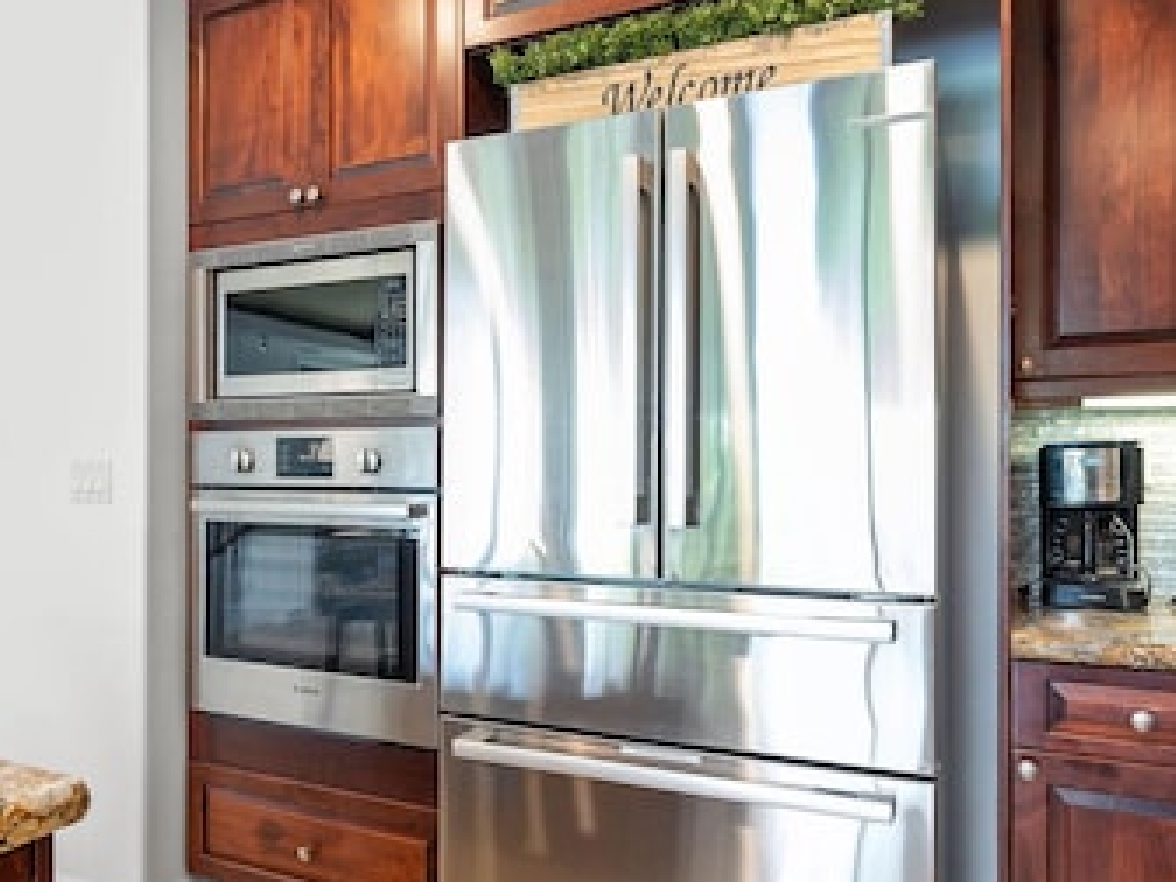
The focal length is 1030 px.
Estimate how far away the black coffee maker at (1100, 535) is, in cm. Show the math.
Edges: (1092, 439), (1094, 608)
Real size: about 32.9 cm
Apparent size = sqrt((1094 - 1092)^2 + (608 - 439)^2) = 169 px
Distance from the camera = focal length * real size / apparent size = 1030 * 32.9 / 169 = 200.5 cm
